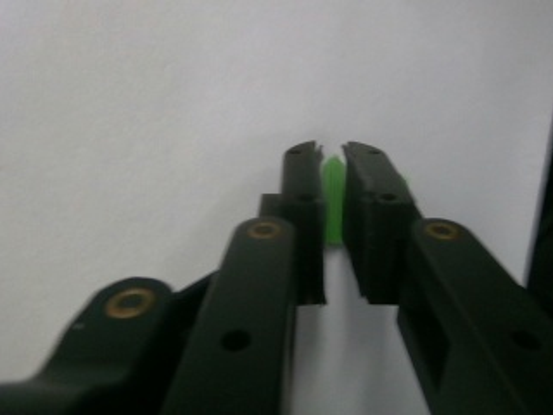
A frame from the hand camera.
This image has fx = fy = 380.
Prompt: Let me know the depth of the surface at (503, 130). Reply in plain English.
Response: Looks like 12.3 cm.

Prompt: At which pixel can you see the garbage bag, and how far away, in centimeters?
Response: I can't spot any garbage bag.

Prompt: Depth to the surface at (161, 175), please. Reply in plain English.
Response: About 11.0 cm from the camera.

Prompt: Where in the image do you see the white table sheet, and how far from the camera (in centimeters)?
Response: (116, 111), 11.3 cm

